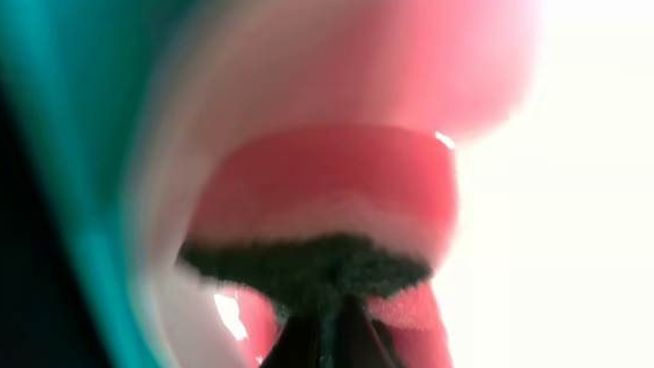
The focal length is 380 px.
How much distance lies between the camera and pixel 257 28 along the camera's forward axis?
0.233 feet

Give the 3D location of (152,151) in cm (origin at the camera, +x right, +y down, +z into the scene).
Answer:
(-3.9, -0.7, 8.4)

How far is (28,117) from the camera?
0.080 metres

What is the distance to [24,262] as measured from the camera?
0.099 meters

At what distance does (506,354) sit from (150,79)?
0.392 ft

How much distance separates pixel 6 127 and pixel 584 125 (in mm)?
124

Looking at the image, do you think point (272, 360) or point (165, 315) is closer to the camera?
point (272, 360)

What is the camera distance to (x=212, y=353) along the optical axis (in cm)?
11.8

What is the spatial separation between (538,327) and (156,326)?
0.111 m

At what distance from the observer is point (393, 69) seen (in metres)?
0.073

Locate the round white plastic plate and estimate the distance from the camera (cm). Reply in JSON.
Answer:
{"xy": [510, 261], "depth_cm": 9.4}

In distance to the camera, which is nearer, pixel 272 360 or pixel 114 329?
pixel 272 360

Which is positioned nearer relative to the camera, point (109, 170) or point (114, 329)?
point (109, 170)

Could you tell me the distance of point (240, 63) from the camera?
74 millimetres

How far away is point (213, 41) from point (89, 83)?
0.041 meters

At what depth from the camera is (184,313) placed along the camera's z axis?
11.0 cm

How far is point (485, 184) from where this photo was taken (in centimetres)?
8.3

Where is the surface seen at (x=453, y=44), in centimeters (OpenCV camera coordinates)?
(2.4, -2.7, 7.0)
